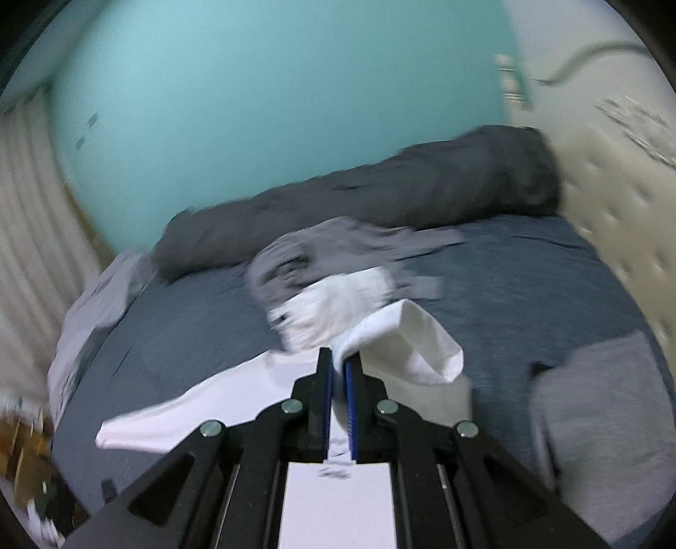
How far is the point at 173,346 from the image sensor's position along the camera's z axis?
746 mm

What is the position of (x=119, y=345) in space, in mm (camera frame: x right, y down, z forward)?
(-993, 243, 849)

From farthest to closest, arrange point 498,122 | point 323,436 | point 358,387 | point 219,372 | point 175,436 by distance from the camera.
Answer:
point 498,122 > point 219,372 > point 175,436 > point 358,387 > point 323,436

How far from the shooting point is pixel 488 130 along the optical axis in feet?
2.06

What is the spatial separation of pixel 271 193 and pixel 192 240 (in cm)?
40.9

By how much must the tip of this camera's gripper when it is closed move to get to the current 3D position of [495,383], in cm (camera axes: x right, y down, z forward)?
(27.2, 12.4, 24.6)

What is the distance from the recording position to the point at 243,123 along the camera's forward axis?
2.949ft

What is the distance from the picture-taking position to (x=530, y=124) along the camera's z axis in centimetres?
59.0

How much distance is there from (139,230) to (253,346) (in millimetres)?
1437

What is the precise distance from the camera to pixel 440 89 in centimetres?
70.0

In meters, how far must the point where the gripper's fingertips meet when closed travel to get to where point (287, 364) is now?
0.46

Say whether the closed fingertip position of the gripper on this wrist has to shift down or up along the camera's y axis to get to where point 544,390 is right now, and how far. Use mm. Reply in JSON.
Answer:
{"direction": "down", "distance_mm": 102}

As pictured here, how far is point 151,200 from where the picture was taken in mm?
1190

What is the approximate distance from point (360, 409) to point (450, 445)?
3.3 centimetres

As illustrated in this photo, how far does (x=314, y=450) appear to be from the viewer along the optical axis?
0.220ft

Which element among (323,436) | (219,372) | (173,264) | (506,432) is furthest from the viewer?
(173,264)

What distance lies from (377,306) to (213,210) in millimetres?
936

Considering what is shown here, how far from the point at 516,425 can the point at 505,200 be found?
630 mm

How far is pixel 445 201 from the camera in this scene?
70.4 centimetres

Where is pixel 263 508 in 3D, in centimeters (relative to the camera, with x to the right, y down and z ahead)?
(-1.7, 4.8, 4.1)

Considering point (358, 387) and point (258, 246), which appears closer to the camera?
point (358, 387)

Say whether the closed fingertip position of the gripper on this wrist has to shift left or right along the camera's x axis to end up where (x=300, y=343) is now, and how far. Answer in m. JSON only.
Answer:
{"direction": "left", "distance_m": 0.086}

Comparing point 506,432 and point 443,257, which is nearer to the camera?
point 506,432

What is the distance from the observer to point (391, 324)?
4.65 inches

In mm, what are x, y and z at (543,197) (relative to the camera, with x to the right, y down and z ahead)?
(594, -274, 547)

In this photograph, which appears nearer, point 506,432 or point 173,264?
point 506,432

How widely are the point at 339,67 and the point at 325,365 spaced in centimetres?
106.0
